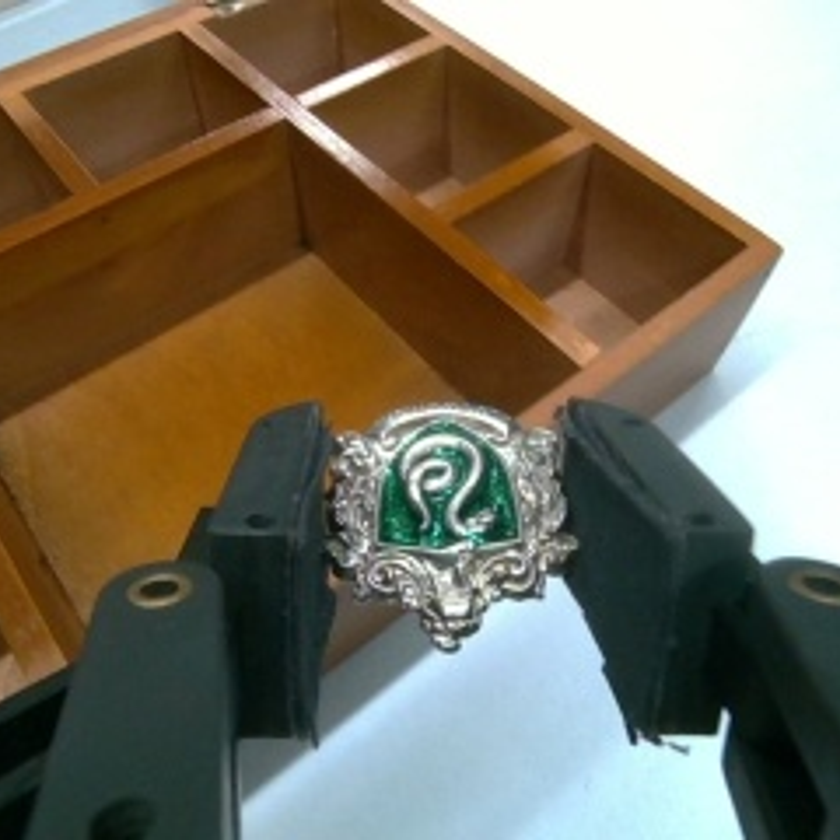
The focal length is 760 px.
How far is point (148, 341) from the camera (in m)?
0.24
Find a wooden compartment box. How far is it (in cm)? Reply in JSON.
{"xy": [257, 211], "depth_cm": 23.8}
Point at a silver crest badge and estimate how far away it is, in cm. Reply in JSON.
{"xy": [446, 498], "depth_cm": 8.7}
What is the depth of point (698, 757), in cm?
17.1
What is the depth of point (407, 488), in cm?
8.7
